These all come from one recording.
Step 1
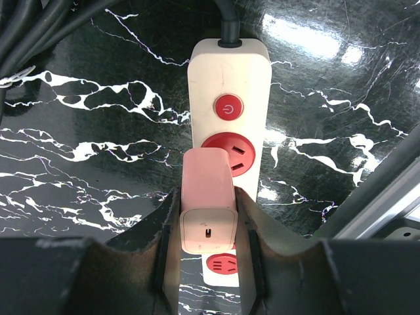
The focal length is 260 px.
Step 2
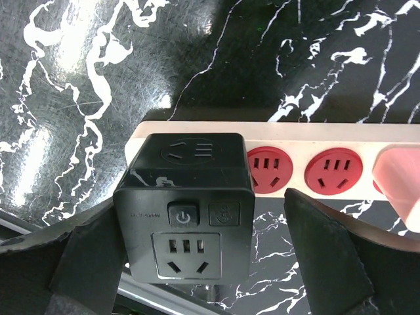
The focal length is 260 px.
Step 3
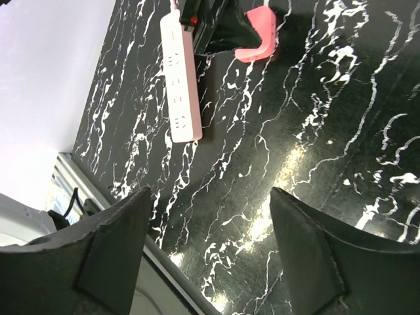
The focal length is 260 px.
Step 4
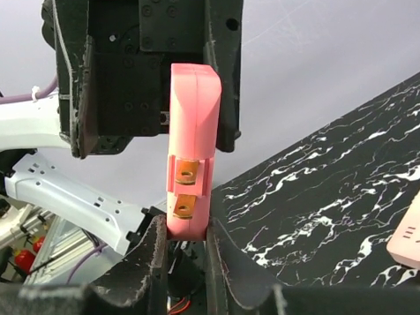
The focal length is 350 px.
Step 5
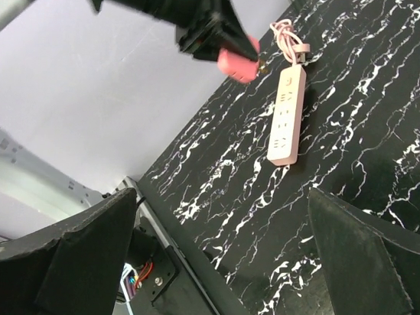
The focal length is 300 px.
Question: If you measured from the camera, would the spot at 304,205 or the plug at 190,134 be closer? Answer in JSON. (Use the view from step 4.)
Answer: {"estimate": "plug at 190,134"}

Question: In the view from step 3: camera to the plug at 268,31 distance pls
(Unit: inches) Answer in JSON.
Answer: {"estimate_in": 13.0}

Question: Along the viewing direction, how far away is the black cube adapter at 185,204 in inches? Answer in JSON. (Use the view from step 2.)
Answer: {"estimate_in": 4.1}

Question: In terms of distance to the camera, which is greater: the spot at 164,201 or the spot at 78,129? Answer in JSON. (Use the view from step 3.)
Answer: {"estimate": "spot at 78,129"}

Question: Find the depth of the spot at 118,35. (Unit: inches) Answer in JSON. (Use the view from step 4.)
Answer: {"estimate_in": 8.5}

